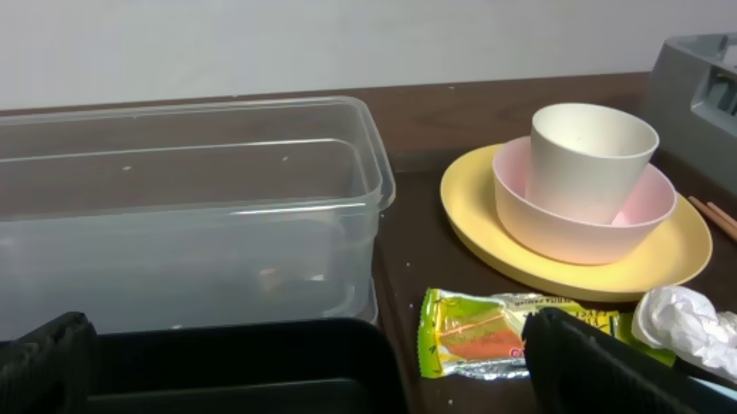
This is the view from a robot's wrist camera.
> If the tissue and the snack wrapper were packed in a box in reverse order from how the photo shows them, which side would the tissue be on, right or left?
Left
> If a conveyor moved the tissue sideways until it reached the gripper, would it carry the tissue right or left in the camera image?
Left
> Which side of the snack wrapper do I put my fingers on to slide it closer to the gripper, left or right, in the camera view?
Right
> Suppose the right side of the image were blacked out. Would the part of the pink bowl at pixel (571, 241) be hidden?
Yes
